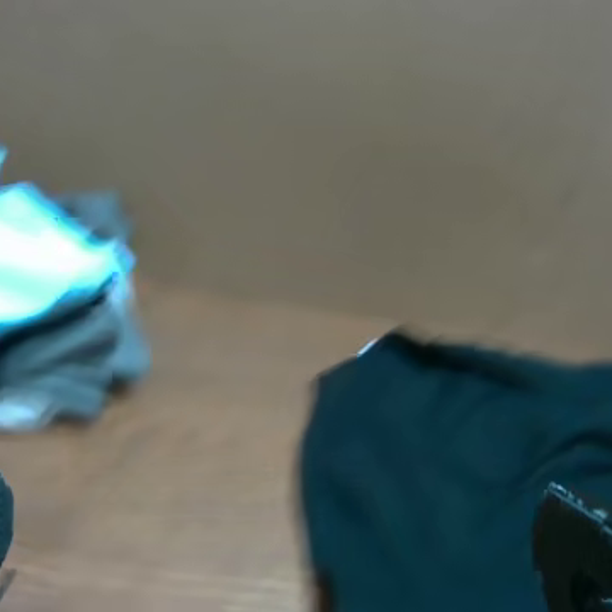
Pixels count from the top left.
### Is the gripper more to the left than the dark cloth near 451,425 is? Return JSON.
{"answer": true}

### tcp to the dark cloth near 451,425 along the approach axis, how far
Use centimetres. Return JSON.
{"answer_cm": 30.6}

